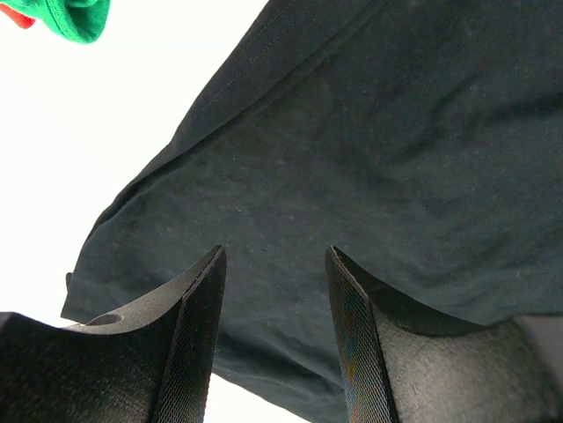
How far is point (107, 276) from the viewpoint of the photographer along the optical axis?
24.3cm

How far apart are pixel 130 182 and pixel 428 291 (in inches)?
7.97

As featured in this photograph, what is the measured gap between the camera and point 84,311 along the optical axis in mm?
264

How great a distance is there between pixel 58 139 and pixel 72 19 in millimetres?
80

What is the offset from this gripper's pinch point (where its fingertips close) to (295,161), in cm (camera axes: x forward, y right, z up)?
(4.4, 1.0, 4.7)

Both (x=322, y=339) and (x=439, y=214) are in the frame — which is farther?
(x=322, y=339)

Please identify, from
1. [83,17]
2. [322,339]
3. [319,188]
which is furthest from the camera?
[322,339]

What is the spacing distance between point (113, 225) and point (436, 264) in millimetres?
210

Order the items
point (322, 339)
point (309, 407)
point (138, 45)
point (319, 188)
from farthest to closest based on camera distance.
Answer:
point (309, 407), point (322, 339), point (319, 188), point (138, 45)

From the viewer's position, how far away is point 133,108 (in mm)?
183

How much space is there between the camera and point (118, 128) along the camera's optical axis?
0.189 meters

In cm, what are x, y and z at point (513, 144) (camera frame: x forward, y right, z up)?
(17.7, 12.0, 3.5)

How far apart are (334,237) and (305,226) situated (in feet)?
0.064

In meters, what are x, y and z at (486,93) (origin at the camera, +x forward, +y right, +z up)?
(0.165, 0.098, 0.058)

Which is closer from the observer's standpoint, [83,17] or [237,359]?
[83,17]

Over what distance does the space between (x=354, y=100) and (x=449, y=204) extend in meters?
0.084

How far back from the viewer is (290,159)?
19.2 centimetres

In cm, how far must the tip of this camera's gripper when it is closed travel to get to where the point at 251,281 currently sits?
10.0

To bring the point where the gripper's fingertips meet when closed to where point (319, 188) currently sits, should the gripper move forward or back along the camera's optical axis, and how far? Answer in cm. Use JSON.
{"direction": "forward", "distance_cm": 5.1}

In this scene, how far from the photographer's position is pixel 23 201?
0.222m

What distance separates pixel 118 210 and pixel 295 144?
12.0 centimetres

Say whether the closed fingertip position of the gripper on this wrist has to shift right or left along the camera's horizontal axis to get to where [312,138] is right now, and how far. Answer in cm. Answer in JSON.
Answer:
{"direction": "right", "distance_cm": 2.0}

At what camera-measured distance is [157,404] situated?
0.070 m

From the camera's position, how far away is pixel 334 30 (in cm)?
15.5

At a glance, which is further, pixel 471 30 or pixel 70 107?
pixel 70 107

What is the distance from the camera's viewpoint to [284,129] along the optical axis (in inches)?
7.22

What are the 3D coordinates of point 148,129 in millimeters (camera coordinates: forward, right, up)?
(188, -73, 46)
